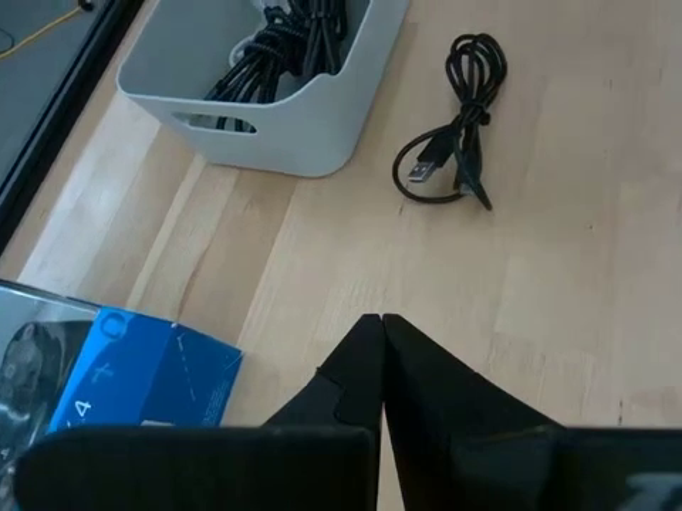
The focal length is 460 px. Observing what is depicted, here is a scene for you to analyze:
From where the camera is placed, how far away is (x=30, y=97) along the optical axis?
63.69 inches

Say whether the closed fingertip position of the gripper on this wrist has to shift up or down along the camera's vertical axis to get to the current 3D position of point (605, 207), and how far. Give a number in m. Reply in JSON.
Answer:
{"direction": "up", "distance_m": 0.047}

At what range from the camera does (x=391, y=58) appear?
35.1cm

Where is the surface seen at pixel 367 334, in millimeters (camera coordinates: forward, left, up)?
(93, -5, -16)

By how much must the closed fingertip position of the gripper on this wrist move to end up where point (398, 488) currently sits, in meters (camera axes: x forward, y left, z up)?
(0.129, -0.022, -0.102)

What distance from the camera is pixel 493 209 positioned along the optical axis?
0.924 ft

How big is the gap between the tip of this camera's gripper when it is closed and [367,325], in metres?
0.01

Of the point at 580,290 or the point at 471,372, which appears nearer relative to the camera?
the point at 471,372

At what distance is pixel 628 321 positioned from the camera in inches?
9.33

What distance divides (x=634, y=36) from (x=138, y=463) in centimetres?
37.3

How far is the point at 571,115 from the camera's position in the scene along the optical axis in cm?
29.0

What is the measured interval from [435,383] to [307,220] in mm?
254

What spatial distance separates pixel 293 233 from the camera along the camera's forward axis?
317 mm

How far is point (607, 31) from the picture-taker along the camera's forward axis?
0.32m

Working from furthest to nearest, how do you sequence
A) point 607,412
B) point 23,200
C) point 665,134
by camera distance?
1. point 23,200
2. point 665,134
3. point 607,412

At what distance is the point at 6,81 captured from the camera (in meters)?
1.69

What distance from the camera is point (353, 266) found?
0.964ft

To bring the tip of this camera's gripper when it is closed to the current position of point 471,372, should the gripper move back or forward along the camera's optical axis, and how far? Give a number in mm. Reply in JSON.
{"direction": "back", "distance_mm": 34}

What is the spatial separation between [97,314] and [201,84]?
0.21m

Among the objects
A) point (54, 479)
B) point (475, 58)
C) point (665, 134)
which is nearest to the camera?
point (54, 479)

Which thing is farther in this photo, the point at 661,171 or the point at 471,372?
the point at 661,171

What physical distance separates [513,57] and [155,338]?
11.51 inches

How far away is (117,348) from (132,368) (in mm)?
15

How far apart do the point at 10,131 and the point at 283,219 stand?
1704 millimetres

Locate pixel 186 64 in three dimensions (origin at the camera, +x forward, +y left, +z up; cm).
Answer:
(34.7, 11.7, 14.5)

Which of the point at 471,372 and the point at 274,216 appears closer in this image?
the point at 471,372

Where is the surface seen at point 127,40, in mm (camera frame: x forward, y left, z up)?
(475, 223, 224)
